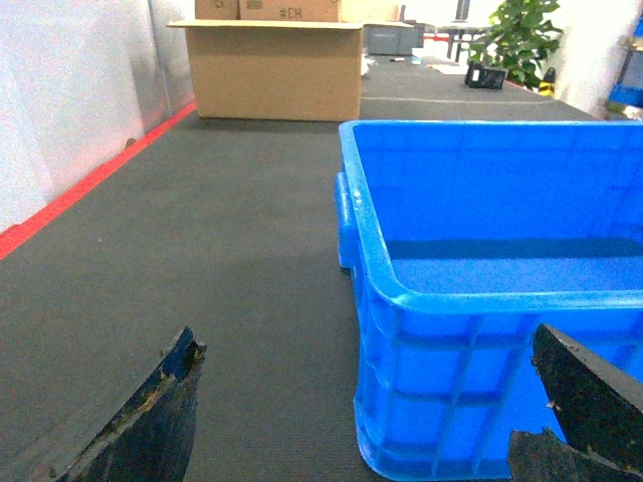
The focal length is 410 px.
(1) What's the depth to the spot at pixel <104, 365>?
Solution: Close to 37.8cm.
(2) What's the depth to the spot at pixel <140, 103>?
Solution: Close to 100.8cm.
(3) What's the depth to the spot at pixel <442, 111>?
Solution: Close to 127.5cm.
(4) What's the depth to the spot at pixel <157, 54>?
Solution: Close to 109.4cm.
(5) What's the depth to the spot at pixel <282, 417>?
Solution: Close to 33.1cm.
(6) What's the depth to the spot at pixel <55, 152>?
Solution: Close to 71.3cm.
